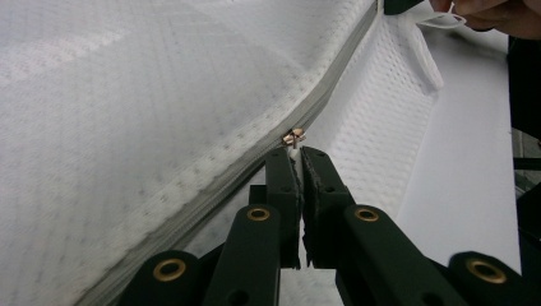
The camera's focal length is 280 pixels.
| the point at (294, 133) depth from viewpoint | 13 centimeters |
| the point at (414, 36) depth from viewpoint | 24 centimeters |
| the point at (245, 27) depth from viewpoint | 20 centimeters |
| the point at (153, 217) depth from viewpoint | 9 centimeters |
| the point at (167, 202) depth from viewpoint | 10 centimeters |
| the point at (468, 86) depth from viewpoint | 26 centimeters |
